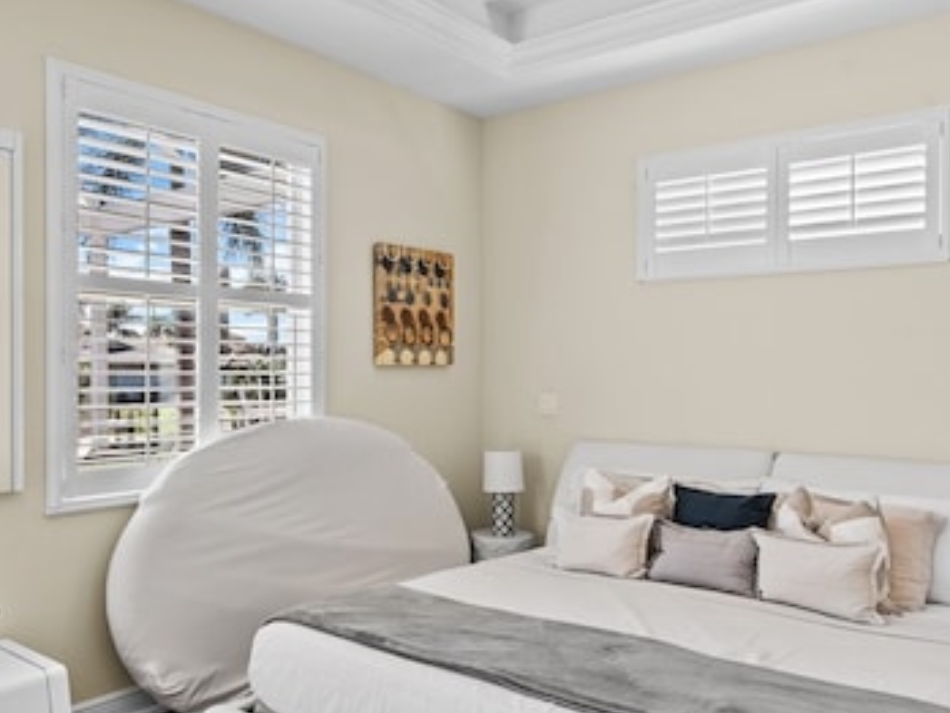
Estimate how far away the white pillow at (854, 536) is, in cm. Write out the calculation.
Endpoints: (850, 517), (880, 604)
True span ~ 31.1 cm
Apparent span = sqrt((880 - 850)**2 + (604 - 517)**2) = 92 px
Focal length ~ 940 px
Depth = focal length * true span / apparent span = 940 * 31.1 / 92 = 317.8 cm
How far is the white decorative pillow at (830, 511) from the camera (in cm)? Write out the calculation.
Endpoints: (774, 493), (877, 515)
True span ~ 37.4 cm
Apparent span = sqrt((877 - 774)**2 + (515 - 493)**2) = 105 px
Depth = focal length * true span / apparent span = 940 * 37.4 / 105 = 334.8 cm
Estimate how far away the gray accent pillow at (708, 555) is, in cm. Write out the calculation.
Endpoints: (650, 556), (756, 566)
True span ~ 37.6 cm
Apparent span = sqrt((756 - 650)**2 + (566 - 556)**2) = 106 px
Depth = focal length * true span / apparent span = 940 * 37.6 / 106 = 333.4 cm
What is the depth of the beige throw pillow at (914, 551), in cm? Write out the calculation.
Endpoints: (908, 506), (908, 612)
True span ~ 36.1 cm
Apparent span = 612 - 506 = 106 px
Depth = focal length * true span / apparent span = 940 * 36.1 / 106 = 320.1 cm
